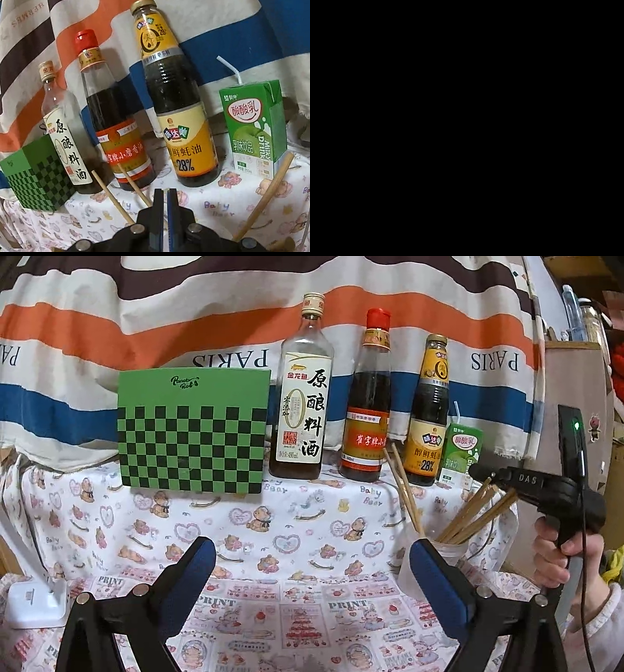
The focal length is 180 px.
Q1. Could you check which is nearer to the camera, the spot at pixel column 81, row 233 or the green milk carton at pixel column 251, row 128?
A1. green milk carton at pixel column 251, row 128

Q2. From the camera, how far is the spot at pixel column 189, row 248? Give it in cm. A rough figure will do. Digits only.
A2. 6

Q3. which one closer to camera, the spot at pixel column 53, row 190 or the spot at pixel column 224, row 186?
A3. spot at pixel column 224, row 186

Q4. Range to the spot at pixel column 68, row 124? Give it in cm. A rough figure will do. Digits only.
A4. 26

